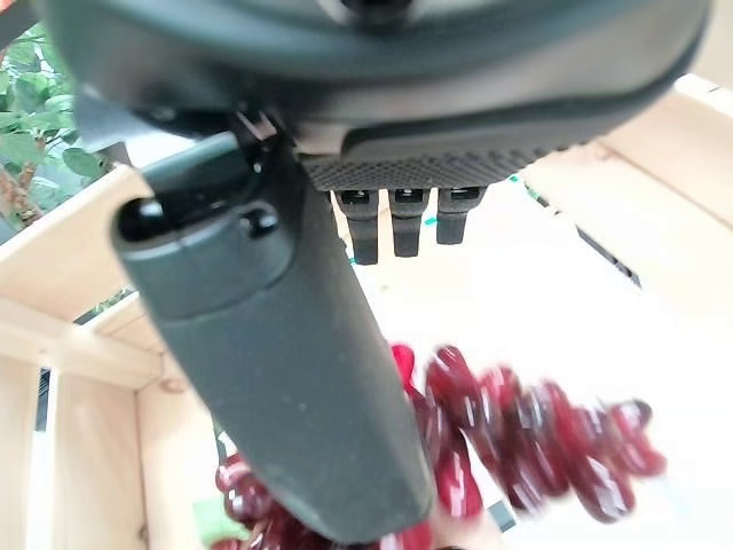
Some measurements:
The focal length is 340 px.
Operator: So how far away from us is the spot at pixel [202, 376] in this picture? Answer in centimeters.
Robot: 6
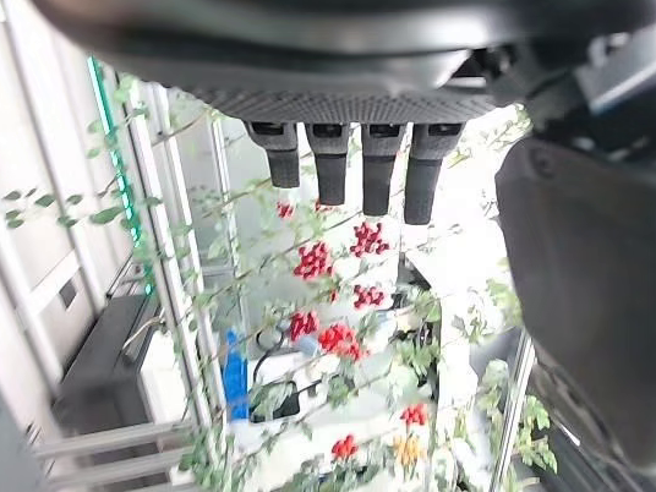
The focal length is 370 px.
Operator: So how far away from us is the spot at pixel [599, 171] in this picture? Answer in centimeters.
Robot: 6
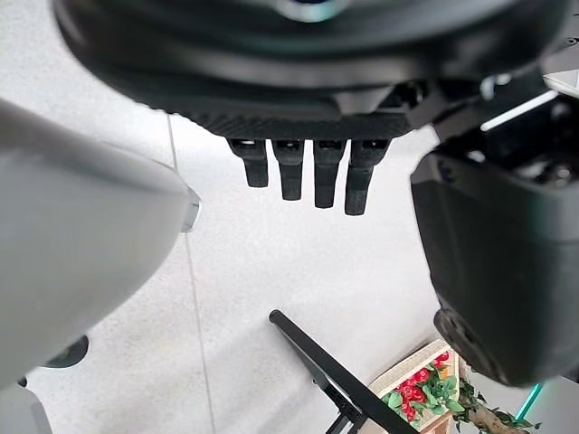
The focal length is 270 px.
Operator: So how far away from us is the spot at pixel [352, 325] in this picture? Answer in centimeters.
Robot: 87
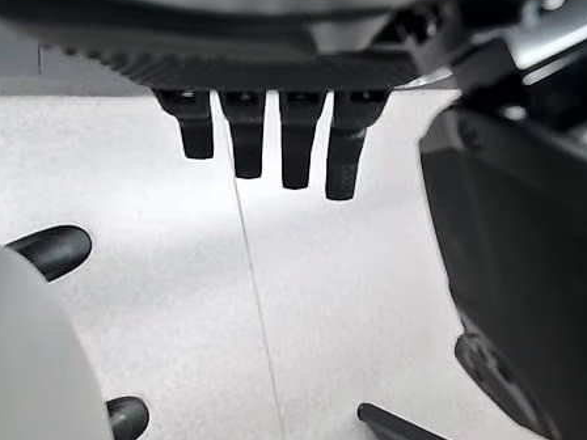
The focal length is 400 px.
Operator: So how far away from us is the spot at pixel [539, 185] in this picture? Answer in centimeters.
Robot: 6
